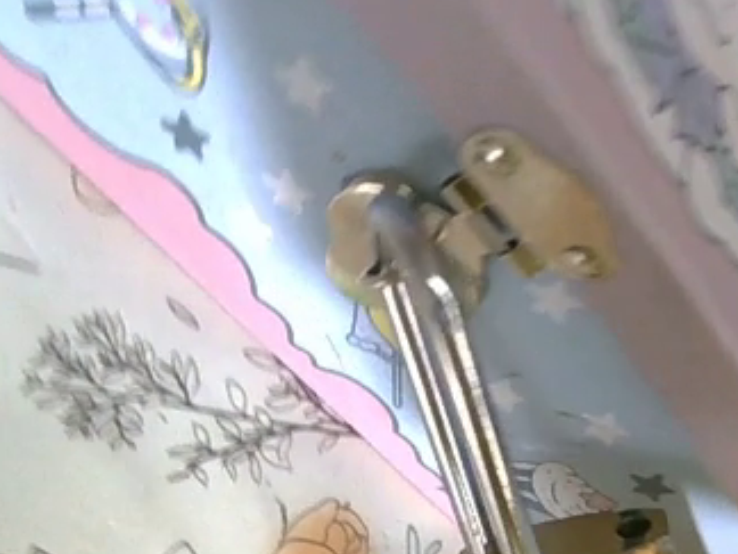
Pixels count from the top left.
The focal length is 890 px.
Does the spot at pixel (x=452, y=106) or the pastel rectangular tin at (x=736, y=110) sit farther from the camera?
pastel rectangular tin at (x=736, y=110)
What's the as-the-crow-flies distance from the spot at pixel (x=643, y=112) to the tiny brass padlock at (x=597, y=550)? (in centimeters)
6
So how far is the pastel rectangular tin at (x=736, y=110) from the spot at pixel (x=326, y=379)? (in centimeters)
7
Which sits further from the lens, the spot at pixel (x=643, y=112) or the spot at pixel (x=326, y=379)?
spot at pixel (x=326, y=379)
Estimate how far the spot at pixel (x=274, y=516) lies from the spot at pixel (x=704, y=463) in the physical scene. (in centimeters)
7
